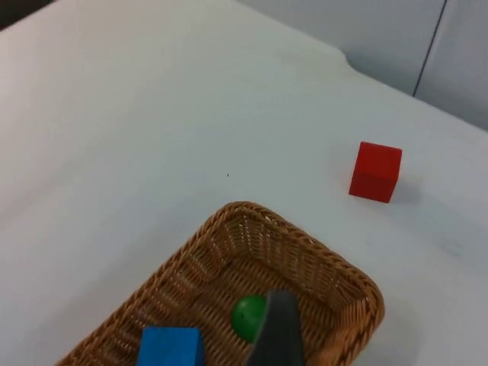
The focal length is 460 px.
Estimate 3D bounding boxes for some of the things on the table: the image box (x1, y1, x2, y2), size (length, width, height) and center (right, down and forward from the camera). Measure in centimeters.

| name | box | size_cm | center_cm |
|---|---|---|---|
| red cube | [349, 142, 402, 203] | [4.9, 4.9, 4.9] | [15.8, -1.0, 56.7] |

